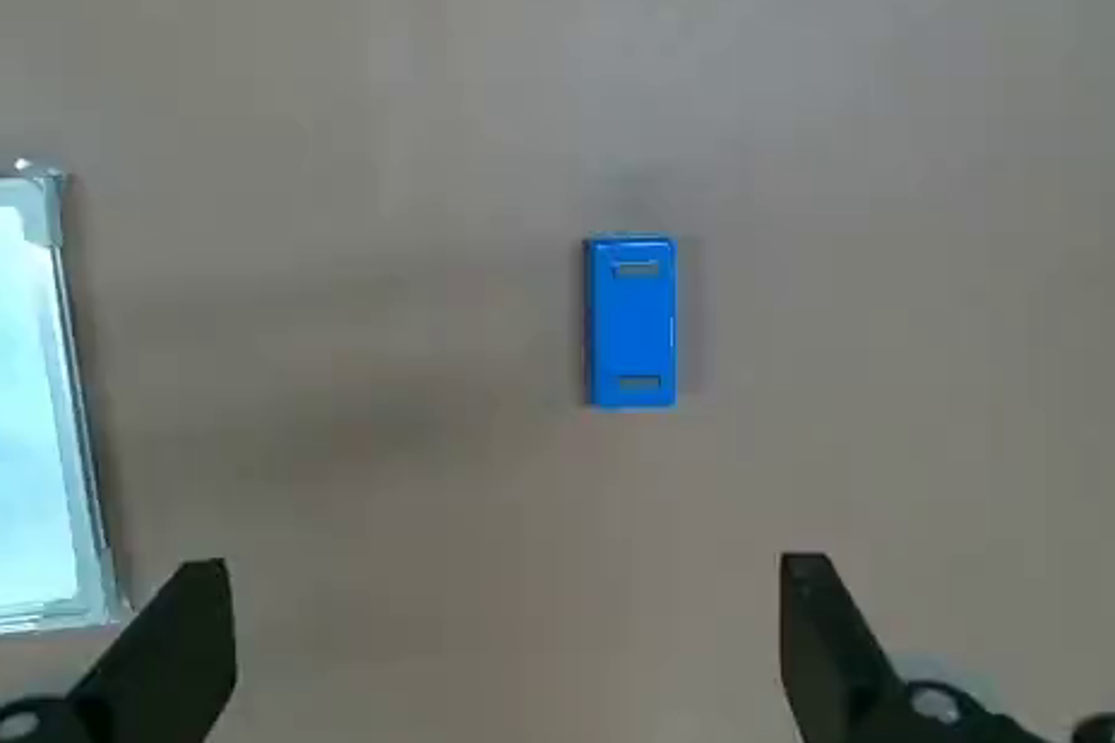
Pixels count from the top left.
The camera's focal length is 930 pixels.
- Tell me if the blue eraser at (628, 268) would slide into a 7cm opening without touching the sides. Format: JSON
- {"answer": true}
